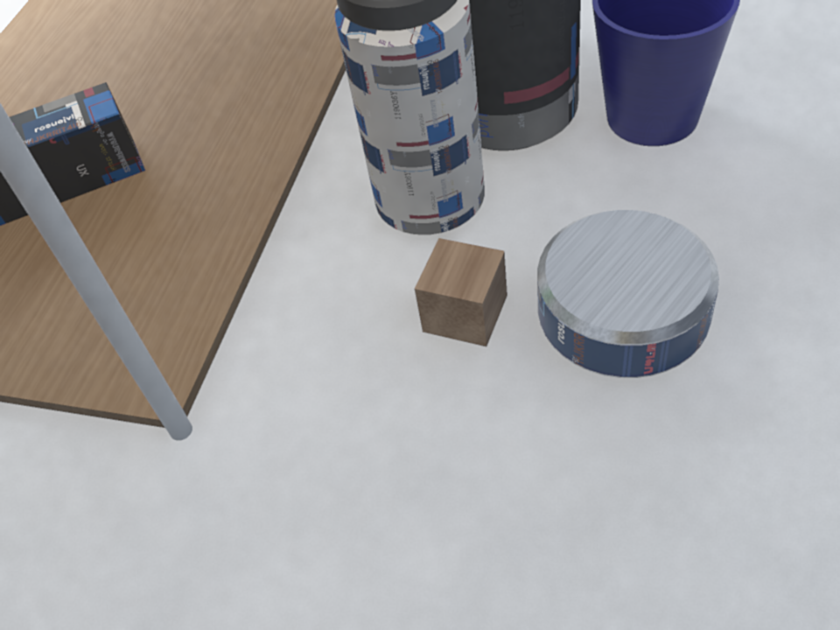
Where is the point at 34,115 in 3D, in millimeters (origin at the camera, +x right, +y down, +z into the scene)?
(-227, -117, 530)

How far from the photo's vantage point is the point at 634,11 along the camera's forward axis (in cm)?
52.3

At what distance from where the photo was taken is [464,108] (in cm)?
44.6

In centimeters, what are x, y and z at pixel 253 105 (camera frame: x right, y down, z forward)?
(-10.8, -13.6, 58.6)

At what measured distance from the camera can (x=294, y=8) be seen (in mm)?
652

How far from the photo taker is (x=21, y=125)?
525 mm

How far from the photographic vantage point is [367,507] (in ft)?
1.329

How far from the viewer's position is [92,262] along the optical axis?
347mm

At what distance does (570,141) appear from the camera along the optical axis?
540 millimetres

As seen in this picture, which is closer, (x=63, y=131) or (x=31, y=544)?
(x=31, y=544)

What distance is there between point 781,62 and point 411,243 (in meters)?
0.265

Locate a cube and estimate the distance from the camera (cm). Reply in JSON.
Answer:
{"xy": [462, 291], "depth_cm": 43.2}

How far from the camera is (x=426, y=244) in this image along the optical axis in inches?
19.75

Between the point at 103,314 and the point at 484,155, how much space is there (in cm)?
26.2

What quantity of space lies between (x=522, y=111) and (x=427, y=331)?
0.474ft

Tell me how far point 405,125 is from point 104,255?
19.8 cm

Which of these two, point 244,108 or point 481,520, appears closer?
point 481,520
